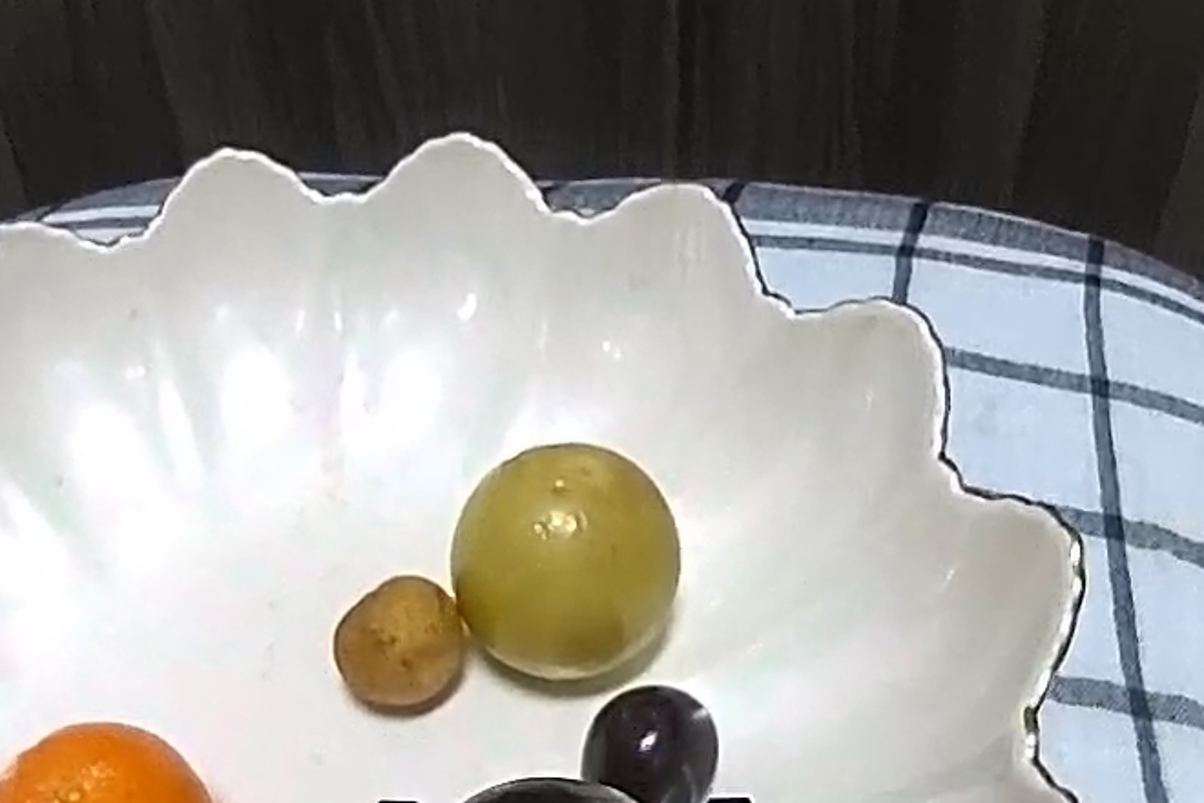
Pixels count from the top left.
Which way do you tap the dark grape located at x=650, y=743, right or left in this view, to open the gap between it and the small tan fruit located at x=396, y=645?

right

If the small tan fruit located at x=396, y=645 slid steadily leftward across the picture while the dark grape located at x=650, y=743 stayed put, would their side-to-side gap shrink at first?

no

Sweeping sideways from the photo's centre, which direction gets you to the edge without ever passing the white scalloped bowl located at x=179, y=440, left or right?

right

